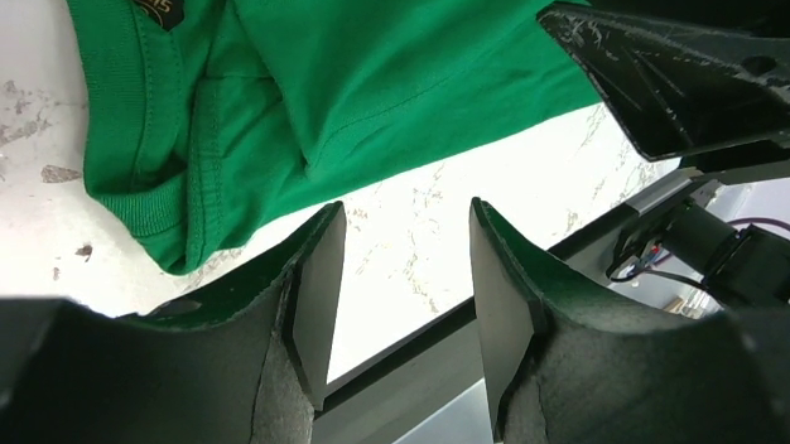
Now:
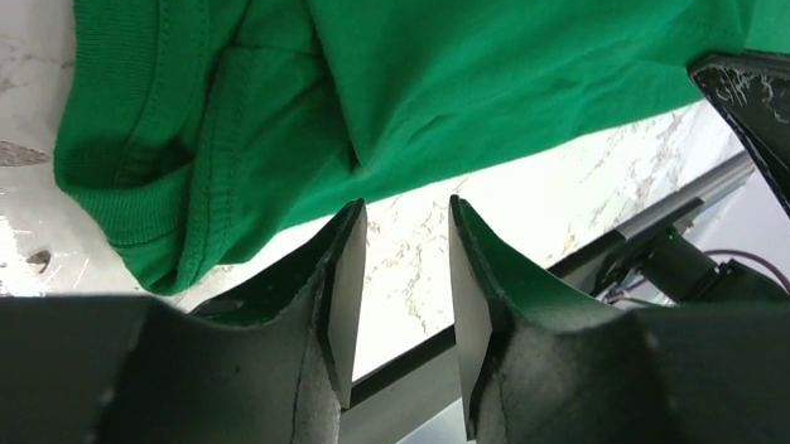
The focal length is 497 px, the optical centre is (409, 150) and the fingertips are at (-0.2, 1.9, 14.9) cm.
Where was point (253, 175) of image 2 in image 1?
[235, 176]
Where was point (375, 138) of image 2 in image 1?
[316, 139]
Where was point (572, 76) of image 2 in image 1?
[524, 65]
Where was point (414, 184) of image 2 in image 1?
[387, 174]
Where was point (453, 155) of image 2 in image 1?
[420, 146]
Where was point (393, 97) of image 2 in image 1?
[326, 104]
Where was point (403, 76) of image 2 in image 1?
[332, 86]
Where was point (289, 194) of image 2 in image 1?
[268, 189]
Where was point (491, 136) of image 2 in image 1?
[454, 126]
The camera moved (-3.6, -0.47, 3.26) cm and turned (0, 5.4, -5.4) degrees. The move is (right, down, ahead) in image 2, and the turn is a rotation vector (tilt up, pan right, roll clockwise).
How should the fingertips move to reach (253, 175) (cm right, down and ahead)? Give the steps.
Match in image 1: (235, 176)
Lens distortion: small
With the camera's turn undone = (235, 176) rotated by (0, -5.4, 5.4) degrees = (179, 158)
Parallax in x = 179 - 253 = -74 px
Pixels from centre = 179 - 409 = -230 px
Depth = (focal length · move right - pixels from centre · move ahead) / parallax = (497 · (-3.6) - (-230) · 3.26) / (-74) = (-1789.2 - (-749.8)) / (-74) = -1039.4 / (-74) = 14.0 cm
Right of the camera = (x - centre x) · depth / focal length = (253 - 409) · 14.0 / 497 = -4.4 cm
Down from the camera = (y - centre y) · depth / focal length = (175 - 150) · 14.0 / 497 = 0.7 cm
From the fingertips = (right, down, depth) - fingertips = (-4.4, 0.7, 14.0) - (-0.2, 1.9, 14.9) = (-4.2, -1.2, -0.9) cm
If I closed now, would that point be between the fingertips? maybe
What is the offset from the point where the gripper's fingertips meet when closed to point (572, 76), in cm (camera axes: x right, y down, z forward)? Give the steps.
Match in image 1: (524, 65)
Lens distortion: small
With the camera's turn undone = (524, 65) rotated by (0, -5.4, 5.4) degrees = (483, 75)
Parallax in x = 483 - 572 = -89 px
Pixels from centre = 483 - 409 = 74 px
Depth = (focal length · move right - pixels from centre · move ahead) / parallax = (497 · (-3.6) - 74 · 3.26) / (-89) = (-1789.2 - 241.24) / (-89) = -2030.44 / (-89) = 22.8 cm
Right of the camera = (x - centre x) · depth / focal length = (572 - 409) · 22.8 / 497 = 7.5 cm
Down from the camera = (y - centre y) · depth / focal length = (76 - 150) · 22.8 / 497 = -3.4 cm
From the fingertips = (right, down, depth) - fingertips = (7.5, -3.4, 22.8) - (-0.2, 1.9, 14.9) = (7.7, -5.3, 7.9) cm
If I closed now, would that point be between the fingertips? no
